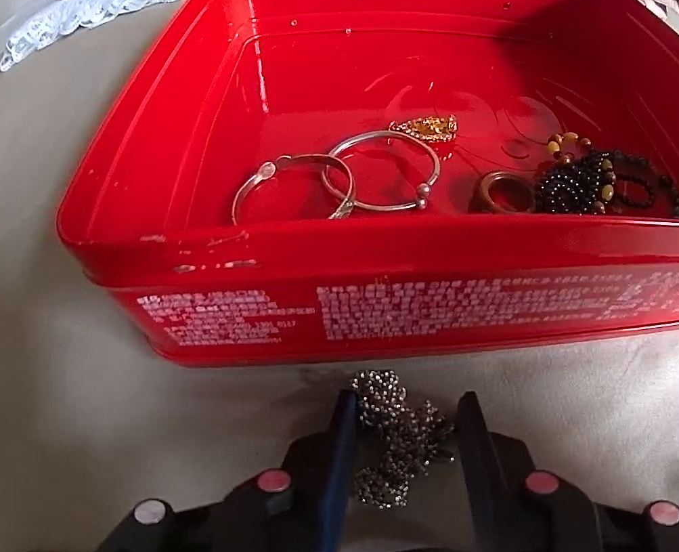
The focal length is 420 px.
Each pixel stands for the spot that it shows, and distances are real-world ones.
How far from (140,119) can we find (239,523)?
117 millimetres

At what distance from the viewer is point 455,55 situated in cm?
22.9

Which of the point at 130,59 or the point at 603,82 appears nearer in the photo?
the point at 603,82

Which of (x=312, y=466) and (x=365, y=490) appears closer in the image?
(x=312, y=466)

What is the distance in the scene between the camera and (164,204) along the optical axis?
14.5 centimetres

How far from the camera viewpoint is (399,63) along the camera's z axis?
222 millimetres

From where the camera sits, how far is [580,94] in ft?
0.689

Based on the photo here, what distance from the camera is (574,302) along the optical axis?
3.91 inches

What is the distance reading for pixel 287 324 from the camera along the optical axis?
104 millimetres

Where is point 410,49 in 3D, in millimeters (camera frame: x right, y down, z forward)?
(39, -143, 232)

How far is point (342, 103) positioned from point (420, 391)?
0.486 feet

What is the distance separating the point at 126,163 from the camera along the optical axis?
11.0 centimetres

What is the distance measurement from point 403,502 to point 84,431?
0.363 ft

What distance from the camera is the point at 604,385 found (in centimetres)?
11.8

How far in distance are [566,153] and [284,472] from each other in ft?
0.563

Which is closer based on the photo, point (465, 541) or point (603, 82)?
point (465, 541)

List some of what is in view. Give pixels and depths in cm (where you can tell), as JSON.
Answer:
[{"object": "wooden ring", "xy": [501, 193]}, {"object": "silver beaded chain", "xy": [397, 450]}, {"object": "red tin", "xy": [474, 301], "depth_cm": 9.7}]

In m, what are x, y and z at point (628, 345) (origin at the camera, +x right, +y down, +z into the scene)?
(0.106, 0.025, 0.125)
